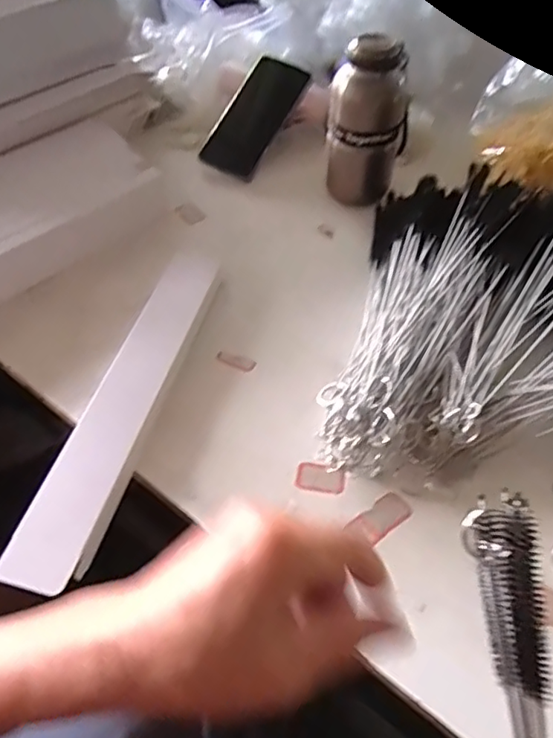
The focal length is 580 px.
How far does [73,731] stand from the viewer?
0.372 m

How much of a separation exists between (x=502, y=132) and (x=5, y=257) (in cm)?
53.4

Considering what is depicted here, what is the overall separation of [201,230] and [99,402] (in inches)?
9.86

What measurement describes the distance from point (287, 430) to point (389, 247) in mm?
216

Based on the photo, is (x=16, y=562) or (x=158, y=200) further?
(x=158, y=200)

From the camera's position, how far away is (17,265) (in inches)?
21.56

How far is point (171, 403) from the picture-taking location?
1.577 ft

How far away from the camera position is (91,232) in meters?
0.579

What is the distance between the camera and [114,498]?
42.6cm

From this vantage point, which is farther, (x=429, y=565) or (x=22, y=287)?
(x=22, y=287)

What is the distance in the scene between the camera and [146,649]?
9.35 inches

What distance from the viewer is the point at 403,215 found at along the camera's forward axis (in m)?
0.566

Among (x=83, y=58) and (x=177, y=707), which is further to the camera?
(x=83, y=58)

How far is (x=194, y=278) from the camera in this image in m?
0.548

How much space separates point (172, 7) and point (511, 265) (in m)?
0.546

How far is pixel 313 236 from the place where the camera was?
62.7cm

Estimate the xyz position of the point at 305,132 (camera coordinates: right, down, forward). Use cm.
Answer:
(3.5, -28.0, 68.7)

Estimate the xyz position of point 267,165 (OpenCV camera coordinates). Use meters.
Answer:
(-0.010, -0.241, 0.686)

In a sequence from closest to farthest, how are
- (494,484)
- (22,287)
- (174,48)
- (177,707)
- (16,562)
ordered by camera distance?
(177,707)
(16,562)
(494,484)
(22,287)
(174,48)

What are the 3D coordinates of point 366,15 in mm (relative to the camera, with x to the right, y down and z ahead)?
(105, -410, 672)

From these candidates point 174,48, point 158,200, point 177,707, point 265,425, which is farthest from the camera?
point 174,48

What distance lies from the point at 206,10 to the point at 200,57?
0.223ft

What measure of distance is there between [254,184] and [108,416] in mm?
355
